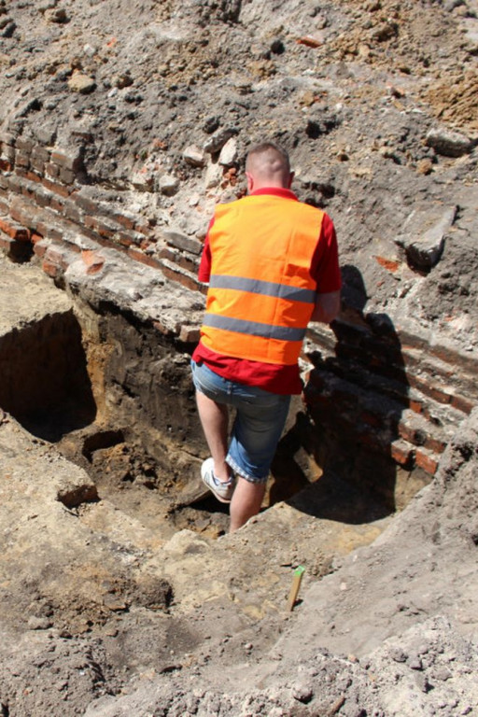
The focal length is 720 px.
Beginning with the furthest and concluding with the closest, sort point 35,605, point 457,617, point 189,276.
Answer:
point 189,276 > point 35,605 > point 457,617

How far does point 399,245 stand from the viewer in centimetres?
368

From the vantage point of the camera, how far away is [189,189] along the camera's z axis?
14.6ft

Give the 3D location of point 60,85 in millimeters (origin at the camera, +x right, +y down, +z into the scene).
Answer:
(-1287, -1966, 5184)

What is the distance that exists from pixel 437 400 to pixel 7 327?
98.2 inches

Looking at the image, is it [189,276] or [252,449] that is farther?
[189,276]

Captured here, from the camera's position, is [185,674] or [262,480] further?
[262,480]

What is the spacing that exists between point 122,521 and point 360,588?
127cm

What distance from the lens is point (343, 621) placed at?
8.03 ft

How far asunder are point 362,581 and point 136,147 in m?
3.21

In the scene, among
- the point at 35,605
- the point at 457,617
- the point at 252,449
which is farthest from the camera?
the point at 252,449

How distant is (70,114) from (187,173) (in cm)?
109

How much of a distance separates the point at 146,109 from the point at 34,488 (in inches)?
107

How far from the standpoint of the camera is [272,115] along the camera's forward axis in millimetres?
4387

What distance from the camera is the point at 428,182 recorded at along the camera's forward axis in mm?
3822

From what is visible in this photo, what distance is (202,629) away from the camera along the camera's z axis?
2.67 meters

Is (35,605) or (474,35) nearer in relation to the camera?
(35,605)

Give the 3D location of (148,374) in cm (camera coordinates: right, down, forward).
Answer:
(-53, 10, 426)

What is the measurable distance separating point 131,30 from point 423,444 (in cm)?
387

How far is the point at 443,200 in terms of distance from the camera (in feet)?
12.2

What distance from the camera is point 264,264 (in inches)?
121

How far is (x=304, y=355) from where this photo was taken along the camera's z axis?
3.79 meters

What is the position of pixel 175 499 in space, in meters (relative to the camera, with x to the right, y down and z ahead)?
(-0.37, 0.83, 4.26)
